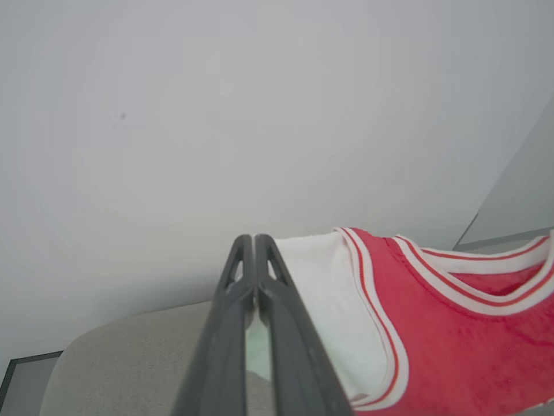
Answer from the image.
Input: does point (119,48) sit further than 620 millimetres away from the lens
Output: no
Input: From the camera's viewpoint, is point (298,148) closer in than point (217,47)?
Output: no
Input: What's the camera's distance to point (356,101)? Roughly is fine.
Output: From the viewpoint of this photo, point (356,101) is 456 millimetres away.
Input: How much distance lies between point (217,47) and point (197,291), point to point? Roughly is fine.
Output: The estimated distance from point (197,291) to point (217,47) is 530 millimetres.
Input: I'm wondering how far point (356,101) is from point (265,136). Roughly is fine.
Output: The direct distance between point (265,136) and point (356,101) works out to 154 millimetres.
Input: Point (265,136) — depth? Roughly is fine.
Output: Relative to the camera, point (265,136) sits at a depth of 456 millimetres.
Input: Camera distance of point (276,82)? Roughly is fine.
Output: The range from the camera to point (276,82) is 405 millimetres.
